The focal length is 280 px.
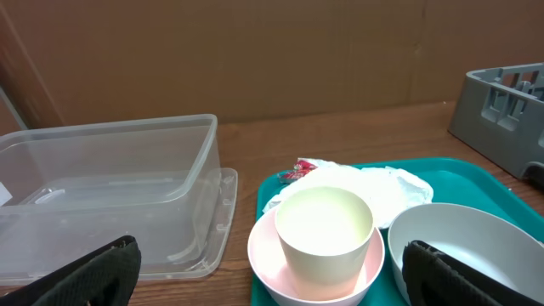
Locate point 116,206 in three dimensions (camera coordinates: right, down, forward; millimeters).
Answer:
(-142, 48, 248)

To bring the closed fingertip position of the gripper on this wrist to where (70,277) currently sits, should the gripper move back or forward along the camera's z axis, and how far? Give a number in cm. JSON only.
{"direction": "back", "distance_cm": 3.1}

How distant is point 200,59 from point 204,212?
349mm

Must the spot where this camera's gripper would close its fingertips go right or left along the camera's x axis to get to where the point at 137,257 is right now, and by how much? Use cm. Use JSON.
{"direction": "left", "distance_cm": 4.6}

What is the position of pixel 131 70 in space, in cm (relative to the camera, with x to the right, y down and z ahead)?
(-28.9, -17.1, 55.8)

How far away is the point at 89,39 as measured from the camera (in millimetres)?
525

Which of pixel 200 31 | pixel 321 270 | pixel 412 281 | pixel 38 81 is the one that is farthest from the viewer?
pixel 38 81

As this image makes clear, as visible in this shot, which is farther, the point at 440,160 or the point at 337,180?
the point at 440,160

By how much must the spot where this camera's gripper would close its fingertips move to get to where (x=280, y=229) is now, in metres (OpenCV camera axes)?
(0.006, 0.024, 0.118)

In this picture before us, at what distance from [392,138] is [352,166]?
132 millimetres

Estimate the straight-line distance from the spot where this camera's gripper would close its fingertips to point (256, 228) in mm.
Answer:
171

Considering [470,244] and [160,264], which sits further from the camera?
[160,264]

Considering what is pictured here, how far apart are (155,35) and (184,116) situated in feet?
0.80

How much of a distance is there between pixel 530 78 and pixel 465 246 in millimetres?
389

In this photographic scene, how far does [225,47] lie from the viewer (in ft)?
1.77

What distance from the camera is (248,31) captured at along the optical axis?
0.53 metres

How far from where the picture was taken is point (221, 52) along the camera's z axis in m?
0.54

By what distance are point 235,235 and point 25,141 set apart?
343 millimetres

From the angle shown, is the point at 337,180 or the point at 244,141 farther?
the point at 244,141

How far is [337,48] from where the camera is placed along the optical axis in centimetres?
54.6

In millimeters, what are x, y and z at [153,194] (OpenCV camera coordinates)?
(-181, 60, 415)

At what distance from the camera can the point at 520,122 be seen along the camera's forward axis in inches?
14.13

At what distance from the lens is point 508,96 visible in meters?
0.37

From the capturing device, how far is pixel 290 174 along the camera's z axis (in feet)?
1.32

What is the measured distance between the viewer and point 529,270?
0.732 ft

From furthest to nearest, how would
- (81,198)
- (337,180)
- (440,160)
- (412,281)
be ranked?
1. (81,198)
2. (440,160)
3. (337,180)
4. (412,281)

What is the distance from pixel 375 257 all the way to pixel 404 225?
0.06 metres
